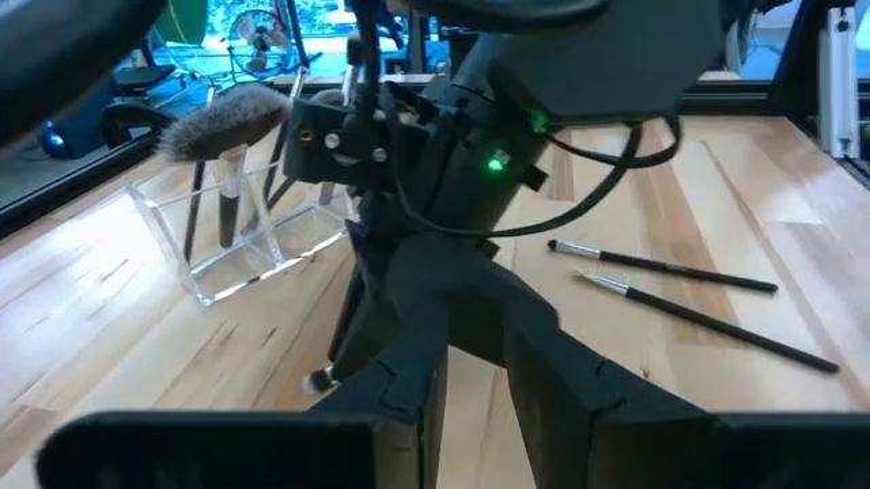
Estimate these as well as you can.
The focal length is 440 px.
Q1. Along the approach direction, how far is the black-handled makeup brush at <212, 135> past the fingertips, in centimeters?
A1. 14.8 cm

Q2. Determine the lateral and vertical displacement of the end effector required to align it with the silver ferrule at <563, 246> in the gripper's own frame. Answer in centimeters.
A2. 8.1 cm to the right, then 5.3 cm down

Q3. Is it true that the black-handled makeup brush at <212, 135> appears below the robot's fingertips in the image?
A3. no

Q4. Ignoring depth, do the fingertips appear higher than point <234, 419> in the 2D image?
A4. yes

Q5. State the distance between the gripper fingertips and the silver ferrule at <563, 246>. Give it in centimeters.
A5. 23.2 cm

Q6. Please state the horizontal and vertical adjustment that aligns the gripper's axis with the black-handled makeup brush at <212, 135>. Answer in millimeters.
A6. 133 mm to the left, then 33 mm up

